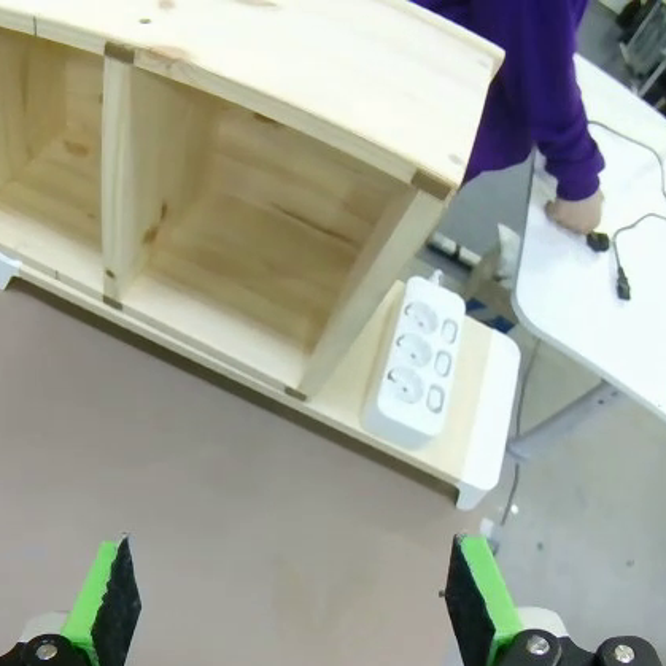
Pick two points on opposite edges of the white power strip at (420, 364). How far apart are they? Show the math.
Actual span ≈ 7.6 cm
Edges: (380, 353), (454, 374)
Span in pixels = √((454 − 380)² + (374 − 353)²) = 77 px
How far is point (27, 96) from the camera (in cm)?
48.7
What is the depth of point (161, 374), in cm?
56.6
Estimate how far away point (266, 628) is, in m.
0.485
